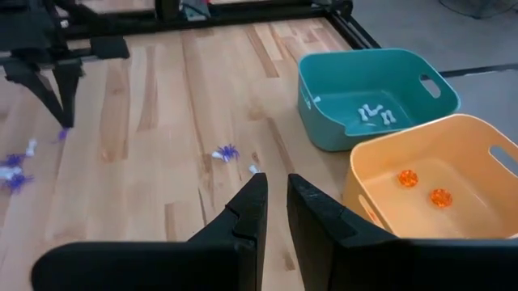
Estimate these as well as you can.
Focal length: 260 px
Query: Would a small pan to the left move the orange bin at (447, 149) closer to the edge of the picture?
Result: Yes.
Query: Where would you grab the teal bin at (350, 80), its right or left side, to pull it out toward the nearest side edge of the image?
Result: Right.
